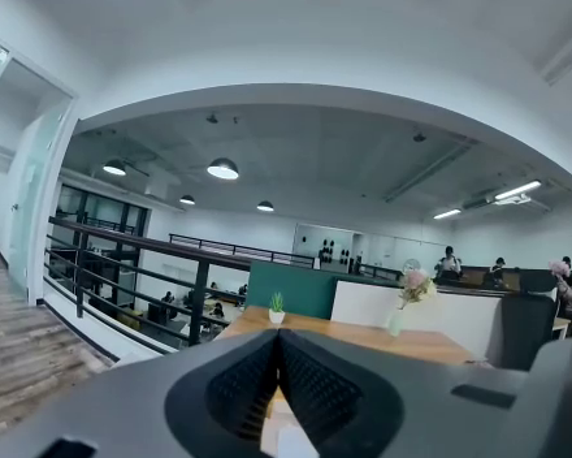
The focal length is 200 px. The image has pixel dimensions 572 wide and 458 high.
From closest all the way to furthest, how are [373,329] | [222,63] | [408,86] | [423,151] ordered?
1. [373,329]
2. [408,86]
3. [222,63]
4. [423,151]

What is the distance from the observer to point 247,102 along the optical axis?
1.334 m

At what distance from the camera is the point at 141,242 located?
117.4 centimetres

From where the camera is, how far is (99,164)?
12.119ft

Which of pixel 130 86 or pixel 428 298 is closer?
pixel 428 298

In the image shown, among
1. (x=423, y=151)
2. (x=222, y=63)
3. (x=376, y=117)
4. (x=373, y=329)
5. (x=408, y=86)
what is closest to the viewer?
(x=373, y=329)

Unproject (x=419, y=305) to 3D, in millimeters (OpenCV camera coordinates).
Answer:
(663, 371, 831)

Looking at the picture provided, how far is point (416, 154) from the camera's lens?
352.5 cm

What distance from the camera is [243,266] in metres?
1.057

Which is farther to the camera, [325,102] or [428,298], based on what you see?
[325,102]

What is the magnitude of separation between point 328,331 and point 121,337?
5.400 ft

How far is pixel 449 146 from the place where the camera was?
3.014 metres

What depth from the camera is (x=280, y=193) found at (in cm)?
580.0

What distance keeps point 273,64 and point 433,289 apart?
1649mm

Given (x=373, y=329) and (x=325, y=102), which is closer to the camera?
(x=373, y=329)

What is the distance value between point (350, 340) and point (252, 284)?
1.785 feet

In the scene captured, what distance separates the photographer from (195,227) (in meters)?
6.045

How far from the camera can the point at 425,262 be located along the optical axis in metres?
5.273

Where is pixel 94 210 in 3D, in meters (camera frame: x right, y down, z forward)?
(-5.414, -0.584, 4.134)

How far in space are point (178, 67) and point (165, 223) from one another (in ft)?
19.337

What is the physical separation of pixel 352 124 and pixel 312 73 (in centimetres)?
242.3

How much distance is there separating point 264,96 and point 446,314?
1773mm

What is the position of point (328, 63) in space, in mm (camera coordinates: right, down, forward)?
(305, -1157, 1124)
